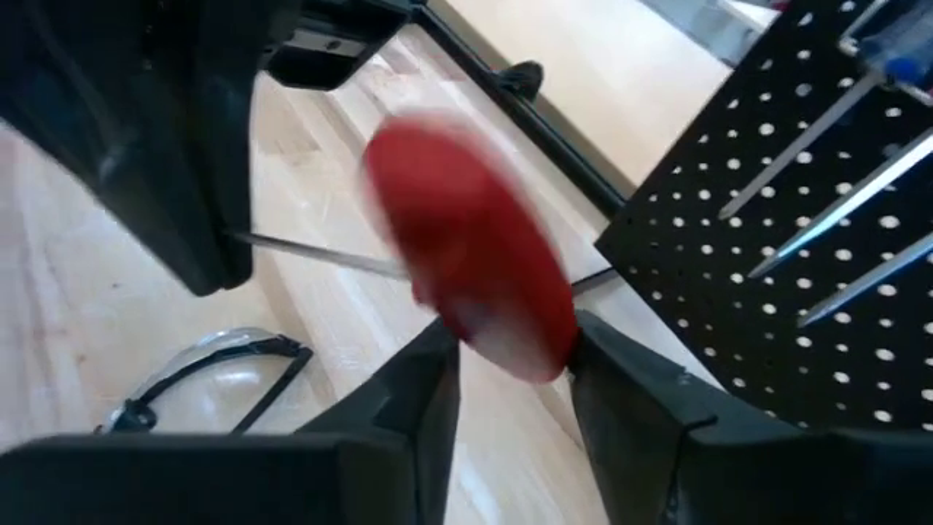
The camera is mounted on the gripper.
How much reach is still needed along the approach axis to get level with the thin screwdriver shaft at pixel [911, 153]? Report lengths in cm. Approx. 12.7 centimeters.
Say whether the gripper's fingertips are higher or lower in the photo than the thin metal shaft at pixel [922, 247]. In the photo, the gripper's fingertips appear lower than the thin metal shaft at pixel [922, 247].
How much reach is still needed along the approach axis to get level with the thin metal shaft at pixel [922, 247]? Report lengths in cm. Approx. 12.1 centimeters.
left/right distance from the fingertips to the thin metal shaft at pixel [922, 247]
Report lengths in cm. 21.3 centimeters right, approximately.
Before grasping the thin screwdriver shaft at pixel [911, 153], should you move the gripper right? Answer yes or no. yes
